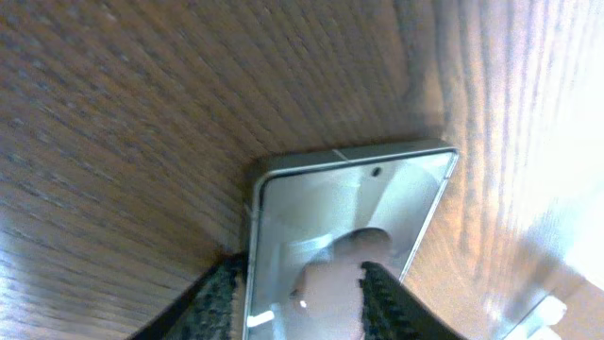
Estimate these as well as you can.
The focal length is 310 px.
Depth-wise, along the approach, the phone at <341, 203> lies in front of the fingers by 15 mm.
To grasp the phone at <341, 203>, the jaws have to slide right.
